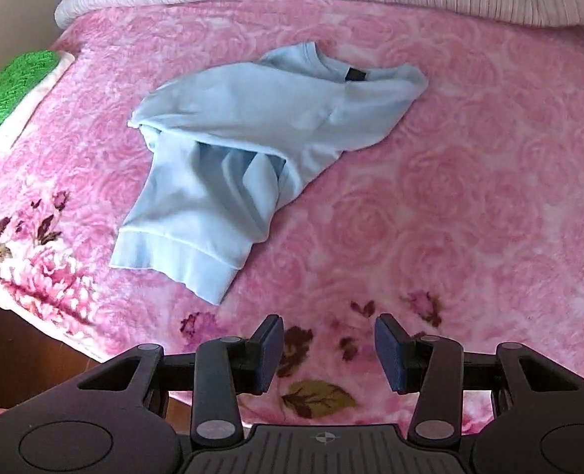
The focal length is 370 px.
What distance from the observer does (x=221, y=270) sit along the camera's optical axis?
478 millimetres

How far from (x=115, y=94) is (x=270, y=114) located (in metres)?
0.410

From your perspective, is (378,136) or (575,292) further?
(378,136)

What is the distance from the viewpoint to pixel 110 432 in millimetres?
53

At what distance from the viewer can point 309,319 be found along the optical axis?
0.438m

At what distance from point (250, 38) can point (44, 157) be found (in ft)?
1.721

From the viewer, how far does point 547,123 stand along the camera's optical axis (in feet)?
1.656

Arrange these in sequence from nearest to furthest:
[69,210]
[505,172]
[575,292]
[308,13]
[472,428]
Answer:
[472,428] < [575,292] < [505,172] < [69,210] < [308,13]

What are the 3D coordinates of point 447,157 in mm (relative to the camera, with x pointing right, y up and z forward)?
(230, 119, 509)

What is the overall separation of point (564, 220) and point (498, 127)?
0.612 feet

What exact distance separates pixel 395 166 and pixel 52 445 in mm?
526

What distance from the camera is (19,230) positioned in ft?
1.941

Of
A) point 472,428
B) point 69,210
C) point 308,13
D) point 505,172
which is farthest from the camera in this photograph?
point 308,13

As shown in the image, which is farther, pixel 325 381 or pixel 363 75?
pixel 363 75

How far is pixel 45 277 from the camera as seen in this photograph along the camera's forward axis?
0.535 metres

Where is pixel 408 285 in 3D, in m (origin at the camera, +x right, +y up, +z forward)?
(0.140, -0.059, 0.433)

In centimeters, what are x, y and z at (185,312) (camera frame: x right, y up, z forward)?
(-14.1, -9.9, 46.9)

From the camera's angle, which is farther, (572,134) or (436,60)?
(436,60)

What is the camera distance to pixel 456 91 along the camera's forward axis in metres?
0.564

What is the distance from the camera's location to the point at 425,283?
43.1 cm

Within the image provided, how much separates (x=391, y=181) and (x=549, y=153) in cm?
27.9

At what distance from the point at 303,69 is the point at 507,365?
2.162ft

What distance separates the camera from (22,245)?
574mm
